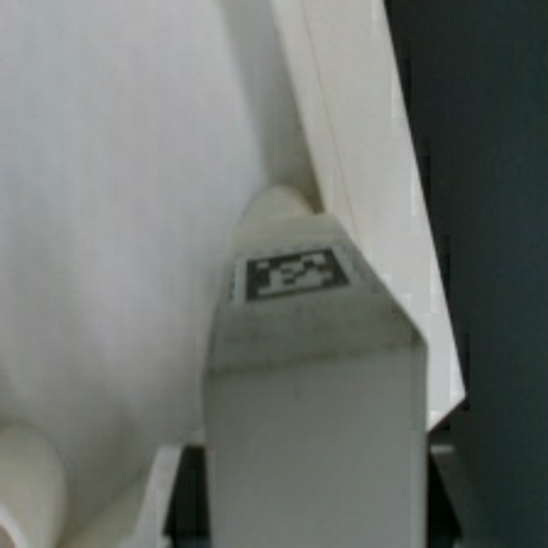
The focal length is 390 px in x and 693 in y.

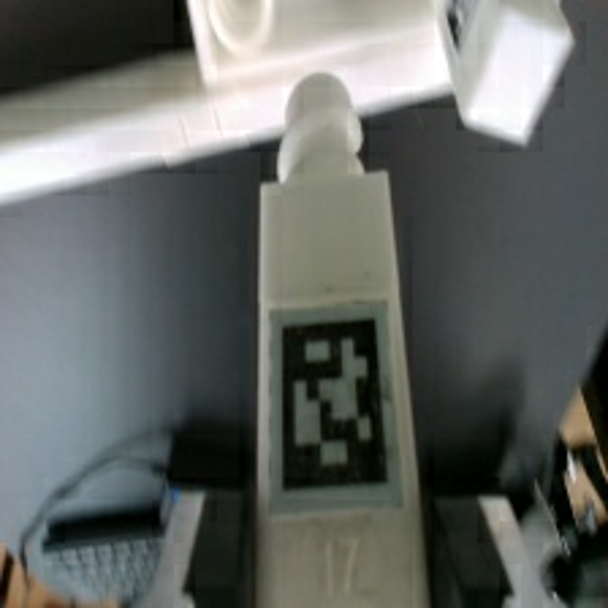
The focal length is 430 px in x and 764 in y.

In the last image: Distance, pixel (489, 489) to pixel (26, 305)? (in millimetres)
The distance from pixel (489, 489) to pixel (26, 305) is 543 mm.
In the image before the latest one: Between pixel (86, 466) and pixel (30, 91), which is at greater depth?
Depth comparison of pixel (86, 466) and pixel (30, 91): the farther is pixel (86, 466).
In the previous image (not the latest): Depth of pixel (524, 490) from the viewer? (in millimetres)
In camera coordinates, pixel (524, 490) has a depth of 171 mm.
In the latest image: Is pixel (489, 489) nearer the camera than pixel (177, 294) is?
Nope.
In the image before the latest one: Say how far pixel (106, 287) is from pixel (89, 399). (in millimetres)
A straight line from pixel (106, 287) to pixel (89, 399) would be 28 mm long.
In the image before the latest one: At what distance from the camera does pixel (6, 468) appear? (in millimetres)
The camera is separated from pixel (6, 468) by 135 mm.
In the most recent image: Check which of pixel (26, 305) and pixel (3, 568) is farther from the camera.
Comparing how far pixel (26, 305) and pixel (3, 568) are from the camera, the farther is pixel (3, 568).
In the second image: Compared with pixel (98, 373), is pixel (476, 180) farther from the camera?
Nope.
